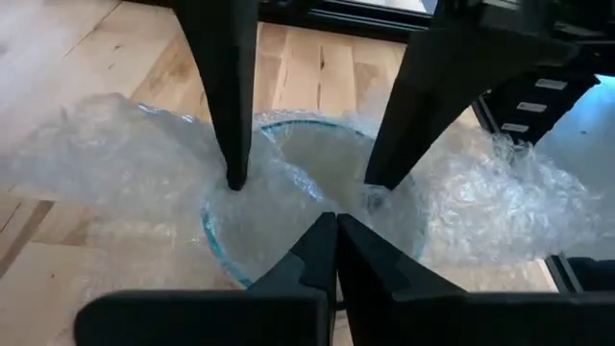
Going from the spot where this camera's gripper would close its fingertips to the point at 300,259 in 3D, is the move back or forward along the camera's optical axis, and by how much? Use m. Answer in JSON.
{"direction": "back", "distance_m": 0.038}

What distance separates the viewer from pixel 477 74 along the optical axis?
0.323 ft

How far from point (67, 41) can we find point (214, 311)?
37.1cm

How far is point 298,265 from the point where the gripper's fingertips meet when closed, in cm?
4.3

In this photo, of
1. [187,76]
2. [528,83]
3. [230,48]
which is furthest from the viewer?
[528,83]

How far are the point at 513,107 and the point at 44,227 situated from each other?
0.51m

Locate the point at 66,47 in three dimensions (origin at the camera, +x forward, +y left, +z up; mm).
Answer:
(288, 228, 121)

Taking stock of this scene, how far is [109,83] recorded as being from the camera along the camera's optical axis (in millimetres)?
267

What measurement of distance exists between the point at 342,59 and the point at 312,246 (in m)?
0.30

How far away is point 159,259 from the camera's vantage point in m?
0.18

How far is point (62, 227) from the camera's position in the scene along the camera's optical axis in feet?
0.60

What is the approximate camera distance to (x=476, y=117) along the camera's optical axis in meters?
0.30

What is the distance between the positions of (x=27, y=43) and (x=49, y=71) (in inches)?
2.01

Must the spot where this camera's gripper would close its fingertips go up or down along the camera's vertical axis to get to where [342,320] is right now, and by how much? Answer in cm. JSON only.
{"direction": "down", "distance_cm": 6.3}

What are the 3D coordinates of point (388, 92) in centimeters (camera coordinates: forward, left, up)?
(31.0, -7.8, 8.4)

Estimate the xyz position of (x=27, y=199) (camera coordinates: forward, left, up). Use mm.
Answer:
(192, 176, -14)

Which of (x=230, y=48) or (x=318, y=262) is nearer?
(x=318, y=262)

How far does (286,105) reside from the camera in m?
0.28

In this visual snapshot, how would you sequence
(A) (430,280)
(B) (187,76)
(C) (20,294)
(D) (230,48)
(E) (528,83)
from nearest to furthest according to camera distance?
(A) (430,280), (D) (230,48), (C) (20,294), (B) (187,76), (E) (528,83)

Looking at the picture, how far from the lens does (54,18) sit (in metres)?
0.31

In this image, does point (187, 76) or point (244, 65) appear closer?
point (244, 65)

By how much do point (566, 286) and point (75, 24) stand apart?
473mm

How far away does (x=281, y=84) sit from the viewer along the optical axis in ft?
0.97

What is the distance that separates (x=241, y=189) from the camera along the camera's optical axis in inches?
5.18

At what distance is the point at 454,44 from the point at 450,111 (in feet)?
0.07

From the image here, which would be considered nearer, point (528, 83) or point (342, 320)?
point (342, 320)

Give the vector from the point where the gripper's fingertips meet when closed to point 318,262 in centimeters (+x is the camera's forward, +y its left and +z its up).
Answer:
(-4.0, 0.8, 0.0)
